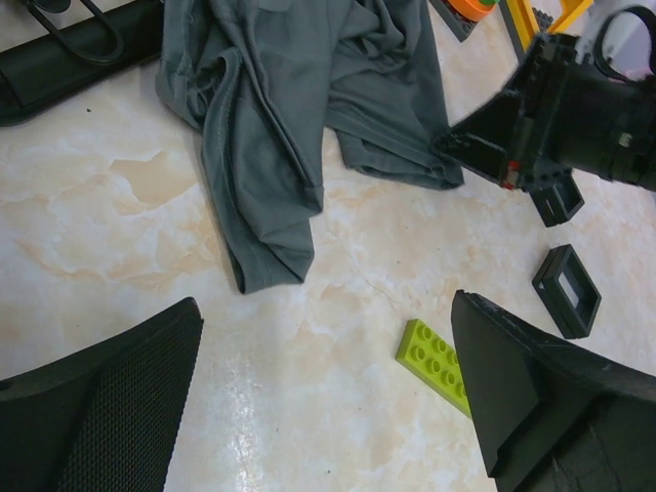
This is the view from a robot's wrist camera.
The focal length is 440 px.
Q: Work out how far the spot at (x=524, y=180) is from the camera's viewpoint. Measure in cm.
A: 29.4
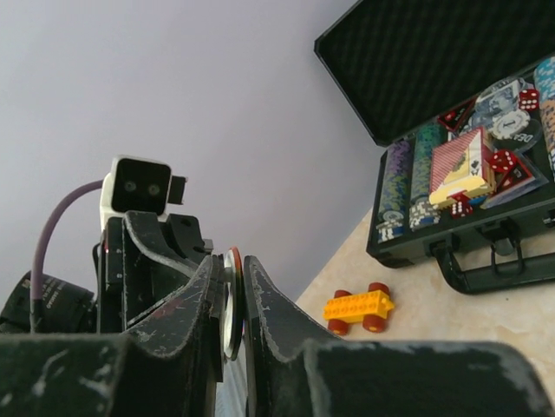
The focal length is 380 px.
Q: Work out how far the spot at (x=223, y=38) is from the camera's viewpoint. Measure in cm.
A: 58.9
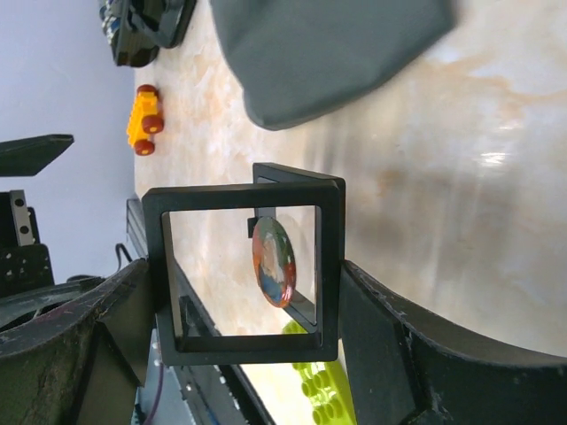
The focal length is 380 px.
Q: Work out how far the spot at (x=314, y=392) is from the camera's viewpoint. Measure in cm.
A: 22.2
